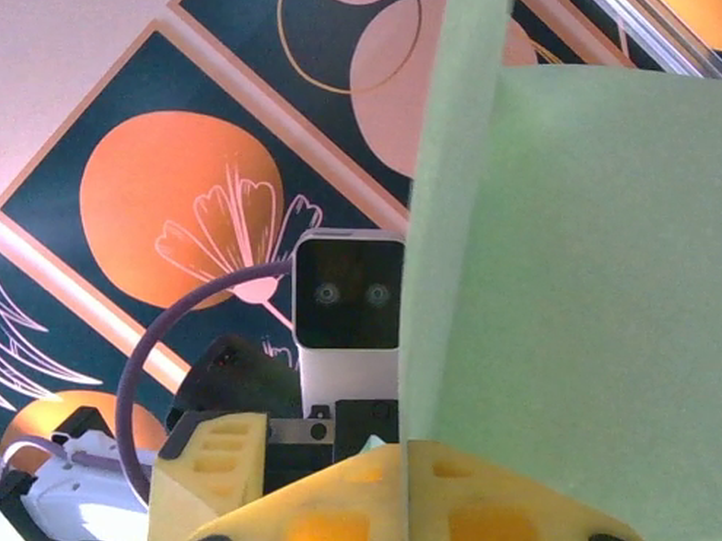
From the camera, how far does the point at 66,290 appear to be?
0.767 metres

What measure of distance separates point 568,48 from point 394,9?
0.241 m

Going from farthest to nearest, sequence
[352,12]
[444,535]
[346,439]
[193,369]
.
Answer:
[352,12]
[193,369]
[346,439]
[444,535]

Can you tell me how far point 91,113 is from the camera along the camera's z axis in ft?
2.437

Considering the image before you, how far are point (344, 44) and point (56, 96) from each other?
1.219 ft

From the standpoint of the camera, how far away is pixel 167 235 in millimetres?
756

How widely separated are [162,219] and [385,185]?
0.292 m

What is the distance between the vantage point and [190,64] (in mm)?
736

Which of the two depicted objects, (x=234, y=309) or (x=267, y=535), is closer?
(x=267, y=535)

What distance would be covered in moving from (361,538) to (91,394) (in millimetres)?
809

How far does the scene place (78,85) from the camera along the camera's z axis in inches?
29.15

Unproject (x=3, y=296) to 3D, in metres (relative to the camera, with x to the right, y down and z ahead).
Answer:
(-0.464, 0.034, 0.771)

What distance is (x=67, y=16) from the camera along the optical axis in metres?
0.734

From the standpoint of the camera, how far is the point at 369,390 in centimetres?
21.7

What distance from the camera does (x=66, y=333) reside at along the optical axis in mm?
774

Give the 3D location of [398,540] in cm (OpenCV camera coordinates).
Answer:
(0.4, 2.9, 6.3)

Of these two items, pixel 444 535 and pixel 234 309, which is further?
pixel 234 309

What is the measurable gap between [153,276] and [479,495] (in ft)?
2.450

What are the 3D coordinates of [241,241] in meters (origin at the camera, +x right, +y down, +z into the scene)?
(-0.154, -0.038, 0.757)

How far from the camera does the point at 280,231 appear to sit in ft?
2.484

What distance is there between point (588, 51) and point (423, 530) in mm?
823

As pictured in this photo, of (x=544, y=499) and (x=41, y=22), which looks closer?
(x=544, y=499)

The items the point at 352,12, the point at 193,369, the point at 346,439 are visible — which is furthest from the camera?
the point at 352,12
